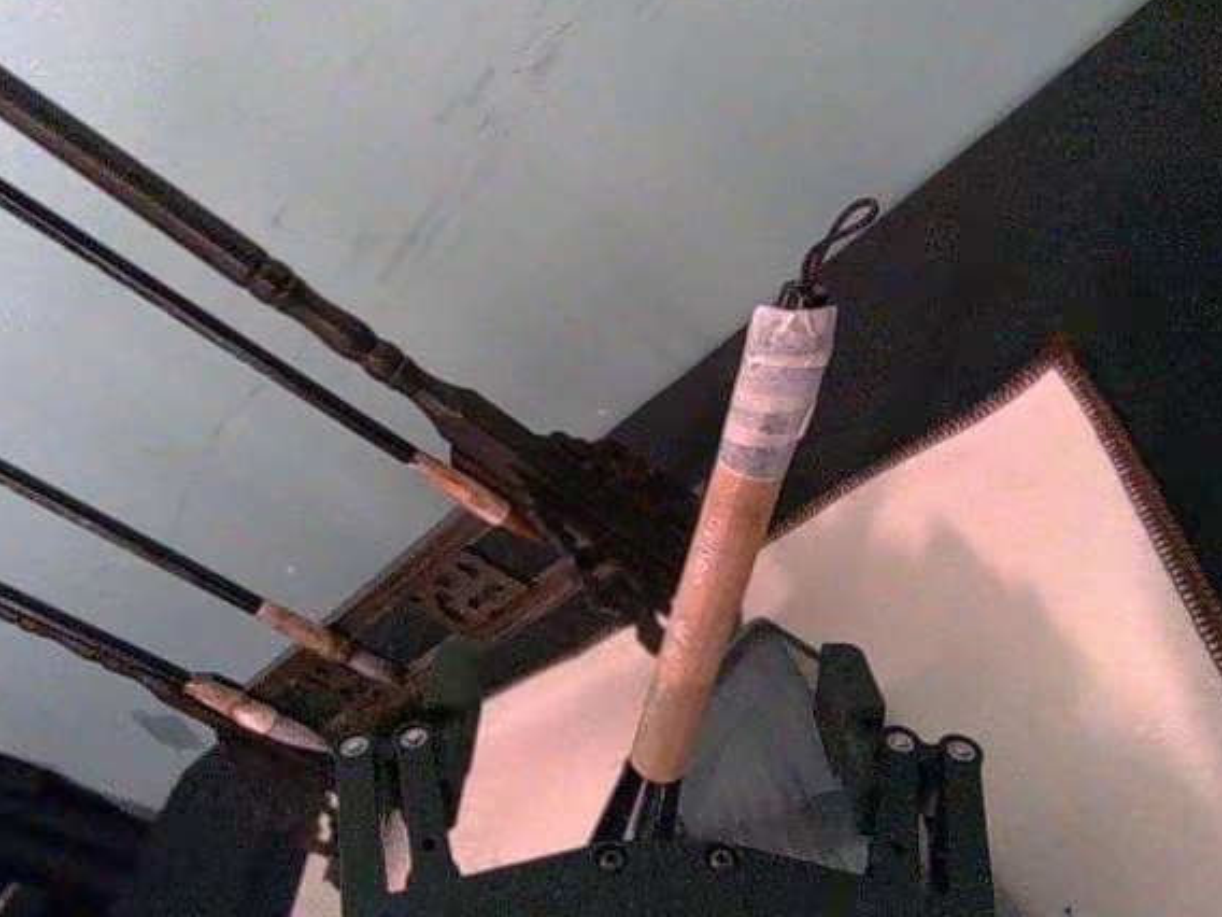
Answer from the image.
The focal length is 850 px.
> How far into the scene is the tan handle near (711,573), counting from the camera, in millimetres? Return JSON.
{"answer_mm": 167}
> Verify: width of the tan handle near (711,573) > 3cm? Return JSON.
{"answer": false}
